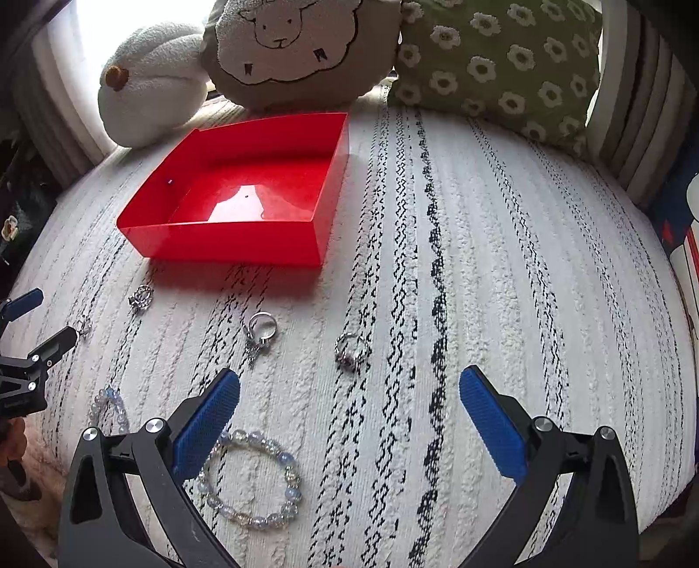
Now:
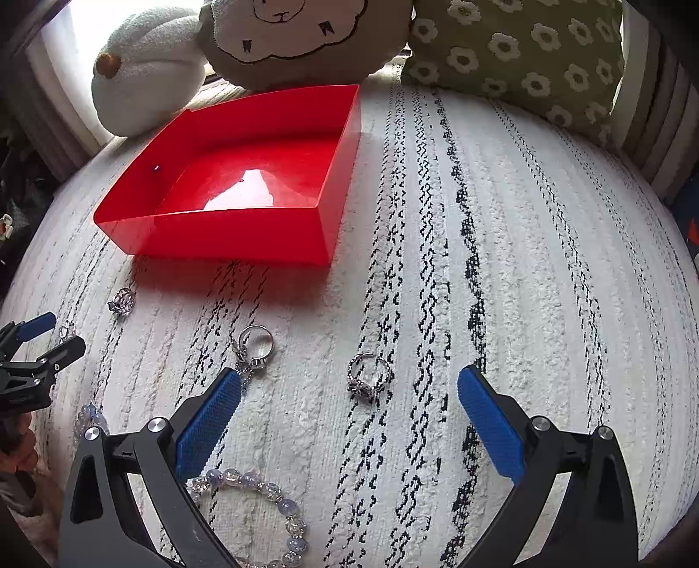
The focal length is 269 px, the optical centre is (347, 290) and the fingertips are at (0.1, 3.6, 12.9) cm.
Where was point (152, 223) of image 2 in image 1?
[167, 231]
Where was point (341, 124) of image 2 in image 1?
[332, 148]
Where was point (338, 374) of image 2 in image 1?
[328, 350]
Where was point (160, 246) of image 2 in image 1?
[176, 250]
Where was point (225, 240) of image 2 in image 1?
[236, 245]
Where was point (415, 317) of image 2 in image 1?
[389, 306]
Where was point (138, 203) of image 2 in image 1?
[153, 212]
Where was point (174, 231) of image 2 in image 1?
[190, 238]
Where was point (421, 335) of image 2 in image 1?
[393, 320]
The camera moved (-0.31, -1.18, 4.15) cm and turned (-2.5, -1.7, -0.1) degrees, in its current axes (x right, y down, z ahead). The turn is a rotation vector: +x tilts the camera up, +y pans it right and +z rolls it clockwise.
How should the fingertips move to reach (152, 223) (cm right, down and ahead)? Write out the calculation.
Match in image 1: (167, 231)
Lens distortion: too large to triangulate
Depth ≈ 13.9 cm
Right of the camera ≈ -12.9 cm
Down from the camera ≈ -4.4 cm
Offset = (right, down, depth) − fingertips = (-12.9, -4.4, 13.9) − (0.1, 3.6, 12.9) = (-13.0, -8.0, 1.0) cm
Between the fingers? no
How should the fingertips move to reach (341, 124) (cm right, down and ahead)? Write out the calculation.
Match in image 1: (332, 148)
Lens distortion: too large to triangulate
Depth ≈ 23.2 cm
Right of the camera ≈ -0.6 cm
Down from the camera ≈ -16.6 cm
Offset = (right, down, depth) − fingertips = (-0.6, -16.6, 23.2) − (0.1, 3.6, 12.9) = (-0.7, -20.2, 10.3) cm
Between the fingers? no
